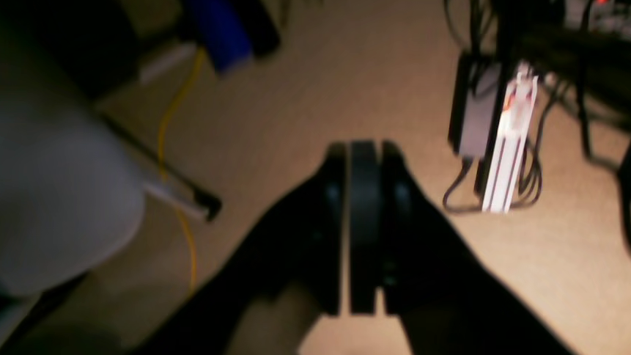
Which is the closer of the two, the point at x=588, y=316 or the point at x=371, y=4? point at x=371, y=4
Quick sanity check: the point at x=482, y=76 more than 100 cm out from the camera? Return a boolean. false
How much further from the camera does the point at x=205, y=260 appear to be than the tan floor at pixel x=340, y=65 (centimeters)? 32.6
Which is farther away in this picture, the point at x=495, y=229 or the white strip at pixel x=508, y=152? point at x=495, y=229
What's the depth to the point at x=473, y=172 (centimeters)? 89.5
depth of the point at x=339, y=37
Use centimeters. 86.6
